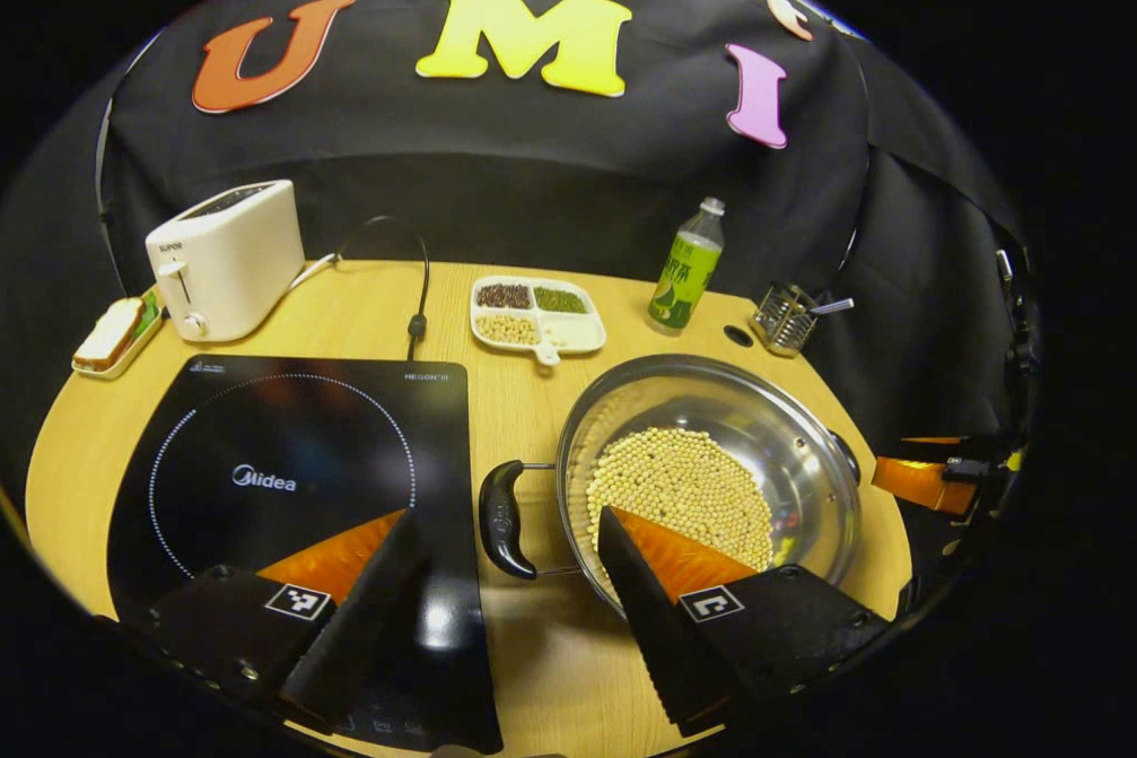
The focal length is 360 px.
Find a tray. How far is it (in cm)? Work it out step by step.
Location: (569, 330)
Endpoints: (470, 311), (604, 330)
Size in the image = √((604 - 470)² + (330 - 311)²) = 135 px
Physical size ≈ 16.4 cm
Depth = focal length × physical size / size in the image = 360 × 16.4 / 135 = 43.7 cm
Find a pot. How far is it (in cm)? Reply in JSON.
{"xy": [689, 392], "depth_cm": 30.9}
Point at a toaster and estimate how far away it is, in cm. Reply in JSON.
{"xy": [228, 256], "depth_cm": 26.4}
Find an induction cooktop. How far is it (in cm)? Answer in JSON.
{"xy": [293, 446], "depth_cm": 19.8}
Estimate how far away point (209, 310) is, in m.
0.28
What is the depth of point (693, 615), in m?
0.06
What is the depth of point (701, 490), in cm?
26.1
